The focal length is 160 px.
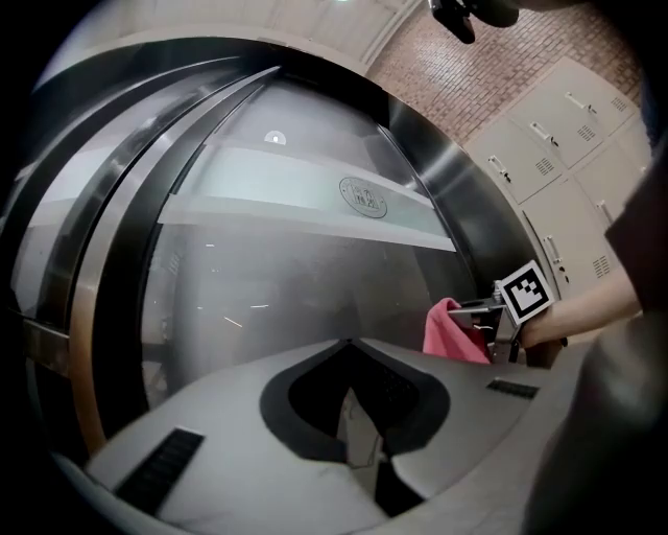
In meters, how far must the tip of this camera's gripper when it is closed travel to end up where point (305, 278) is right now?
0.105

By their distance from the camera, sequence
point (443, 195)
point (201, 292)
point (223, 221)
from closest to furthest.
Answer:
point (201, 292) < point (223, 221) < point (443, 195)

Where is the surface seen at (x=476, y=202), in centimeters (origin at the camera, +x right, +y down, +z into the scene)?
(51.2, -23.8, 46.2)

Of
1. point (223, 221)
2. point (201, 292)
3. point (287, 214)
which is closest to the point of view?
point (201, 292)

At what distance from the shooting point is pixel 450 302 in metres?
0.245

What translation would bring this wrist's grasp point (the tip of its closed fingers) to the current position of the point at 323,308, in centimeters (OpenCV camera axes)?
(-3.0, 0.0, 7.7)

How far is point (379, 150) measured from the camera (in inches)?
20.87

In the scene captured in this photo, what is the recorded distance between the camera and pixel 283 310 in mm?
165

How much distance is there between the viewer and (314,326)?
6.82 inches

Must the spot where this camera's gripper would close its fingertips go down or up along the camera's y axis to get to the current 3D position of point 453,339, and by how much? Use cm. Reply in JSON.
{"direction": "down", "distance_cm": 7.3}

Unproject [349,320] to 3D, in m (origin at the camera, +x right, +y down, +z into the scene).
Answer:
(0.011, 0.071, 0.196)

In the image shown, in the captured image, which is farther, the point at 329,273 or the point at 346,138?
the point at 346,138

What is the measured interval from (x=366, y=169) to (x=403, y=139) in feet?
1.951

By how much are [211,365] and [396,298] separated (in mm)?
258

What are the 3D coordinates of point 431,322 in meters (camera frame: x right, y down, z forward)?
(0.162, 0.103, 0.249)

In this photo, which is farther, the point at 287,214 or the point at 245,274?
the point at 287,214

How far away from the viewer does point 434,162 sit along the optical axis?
0.583m

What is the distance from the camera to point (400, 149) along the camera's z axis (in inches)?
26.57

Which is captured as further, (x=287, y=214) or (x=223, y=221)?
(x=287, y=214)

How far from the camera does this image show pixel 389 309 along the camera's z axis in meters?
0.233

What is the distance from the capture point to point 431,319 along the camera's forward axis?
25.1cm

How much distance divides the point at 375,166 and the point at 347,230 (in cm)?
32.0

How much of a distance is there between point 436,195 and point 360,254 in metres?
0.556

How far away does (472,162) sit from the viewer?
45.5 cm

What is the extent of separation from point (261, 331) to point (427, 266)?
0.337 meters

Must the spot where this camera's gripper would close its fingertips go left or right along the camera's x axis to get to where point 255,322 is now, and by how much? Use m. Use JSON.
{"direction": "left", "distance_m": 0.097}

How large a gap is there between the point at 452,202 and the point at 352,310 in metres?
0.635
